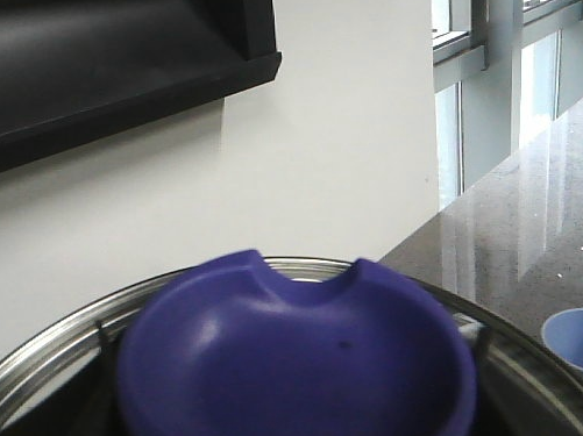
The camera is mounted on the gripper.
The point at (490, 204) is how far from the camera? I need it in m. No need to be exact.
Approx. 0.89 m.
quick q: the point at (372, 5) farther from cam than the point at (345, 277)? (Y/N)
Y.
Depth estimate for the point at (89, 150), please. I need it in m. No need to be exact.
Approx. 0.44 m.
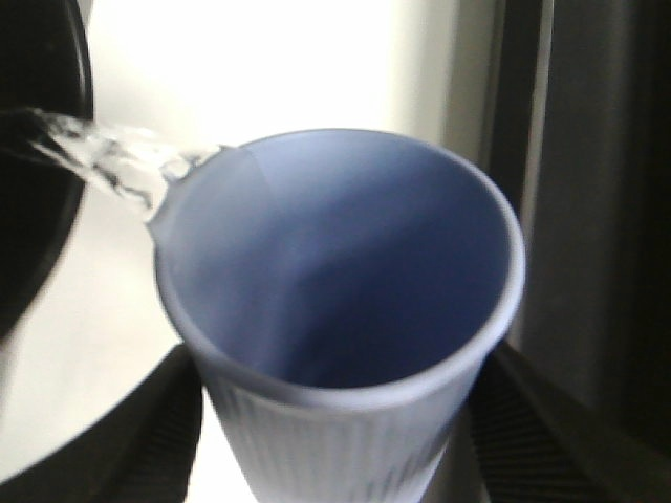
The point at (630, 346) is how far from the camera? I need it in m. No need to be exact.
Approx. 0.31 m.
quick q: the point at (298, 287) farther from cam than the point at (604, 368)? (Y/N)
N.
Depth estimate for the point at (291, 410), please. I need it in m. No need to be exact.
Approx. 0.08 m.
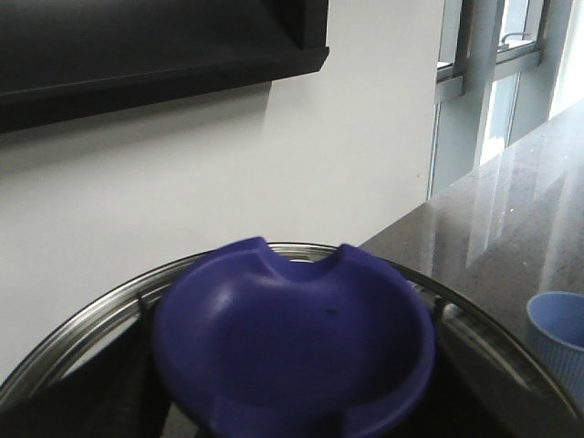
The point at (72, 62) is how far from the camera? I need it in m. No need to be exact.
Approx. 0.28 m.
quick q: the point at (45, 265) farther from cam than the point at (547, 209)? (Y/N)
N.
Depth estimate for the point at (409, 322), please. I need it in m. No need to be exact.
Approx. 0.10 m.
